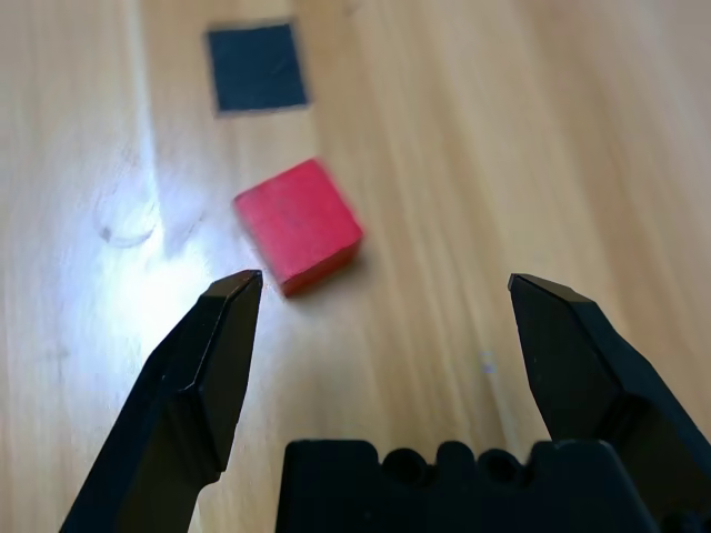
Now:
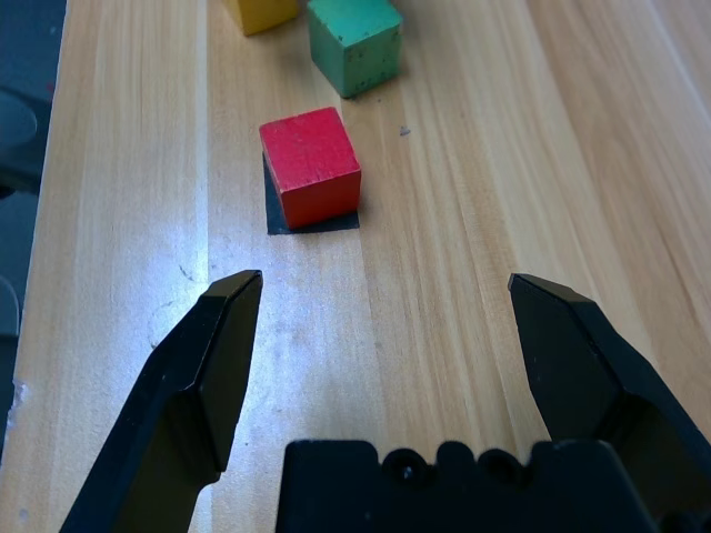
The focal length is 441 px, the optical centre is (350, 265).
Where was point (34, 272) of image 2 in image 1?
out of view
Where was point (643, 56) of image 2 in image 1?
out of view
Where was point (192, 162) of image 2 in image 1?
[120, 40]
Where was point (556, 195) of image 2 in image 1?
[503, 72]
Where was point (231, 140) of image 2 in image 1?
[162, 16]
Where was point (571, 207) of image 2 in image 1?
[518, 83]
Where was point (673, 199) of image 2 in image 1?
[612, 74]
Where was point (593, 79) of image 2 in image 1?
out of view
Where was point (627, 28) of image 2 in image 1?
out of view
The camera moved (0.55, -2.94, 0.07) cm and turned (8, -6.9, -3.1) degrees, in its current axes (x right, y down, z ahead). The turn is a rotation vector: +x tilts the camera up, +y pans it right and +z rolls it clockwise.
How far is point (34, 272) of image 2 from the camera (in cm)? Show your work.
Same point in image 1: out of view, so can't triangulate
Depth by eye ~ 22.3 cm
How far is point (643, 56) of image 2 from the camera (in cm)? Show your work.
Same point in image 1: out of view, so can't triangulate
Depth by eye ~ 28.3 cm
